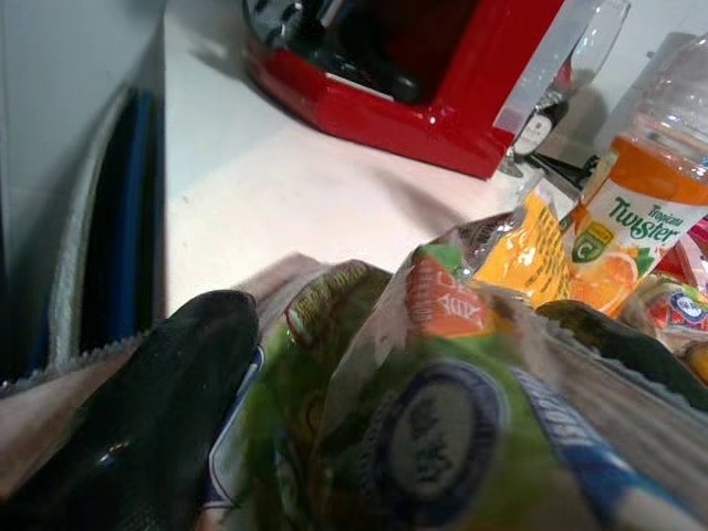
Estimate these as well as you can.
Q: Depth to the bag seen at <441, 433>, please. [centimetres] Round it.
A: 6 centimetres
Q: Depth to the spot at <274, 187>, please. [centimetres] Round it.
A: 26 centimetres
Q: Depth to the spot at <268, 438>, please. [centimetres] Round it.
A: 8 centimetres
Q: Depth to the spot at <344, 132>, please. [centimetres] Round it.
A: 35 centimetres
